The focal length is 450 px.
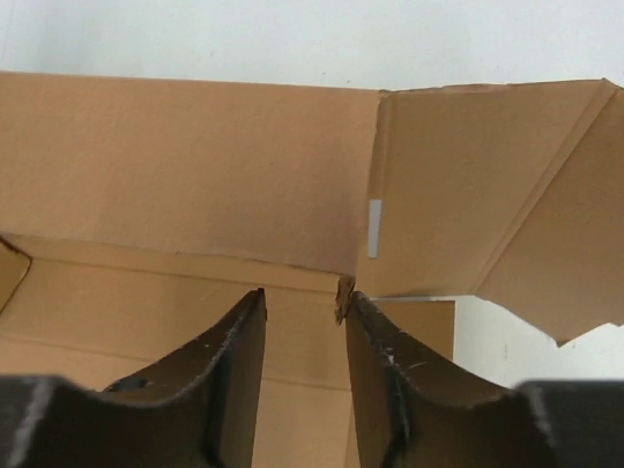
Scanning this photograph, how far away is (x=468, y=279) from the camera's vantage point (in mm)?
260

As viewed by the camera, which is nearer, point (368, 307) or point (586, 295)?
point (368, 307)

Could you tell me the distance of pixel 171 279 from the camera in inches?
12.04

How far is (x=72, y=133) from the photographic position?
0.451ft

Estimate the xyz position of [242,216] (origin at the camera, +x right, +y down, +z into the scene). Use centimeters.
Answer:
(-1.9, -0.5, 12.2)

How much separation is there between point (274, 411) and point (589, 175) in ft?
0.709

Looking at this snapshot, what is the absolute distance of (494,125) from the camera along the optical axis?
136 millimetres

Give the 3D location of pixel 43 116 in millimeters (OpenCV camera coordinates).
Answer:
(-84, -37, 141)

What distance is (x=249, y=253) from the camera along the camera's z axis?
0.387 ft

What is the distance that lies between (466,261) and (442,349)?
61 mm

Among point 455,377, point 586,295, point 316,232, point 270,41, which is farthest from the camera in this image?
point 270,41

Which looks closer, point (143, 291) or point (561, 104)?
point (561, 104)

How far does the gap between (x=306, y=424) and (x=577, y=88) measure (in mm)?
229

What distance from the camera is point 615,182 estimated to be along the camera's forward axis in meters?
0.149

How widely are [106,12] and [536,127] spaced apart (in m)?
0.375

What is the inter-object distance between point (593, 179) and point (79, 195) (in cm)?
16.4

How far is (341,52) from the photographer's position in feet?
1.126

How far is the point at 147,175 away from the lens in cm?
12.9

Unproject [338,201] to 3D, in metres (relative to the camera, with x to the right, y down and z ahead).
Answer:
(0.007, -0.009, 0.122)

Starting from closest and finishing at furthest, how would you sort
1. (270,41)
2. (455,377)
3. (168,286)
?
(455,377)
(168,286)
(270,41)

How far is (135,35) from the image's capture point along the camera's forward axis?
371mm

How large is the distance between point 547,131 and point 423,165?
0.125 ft
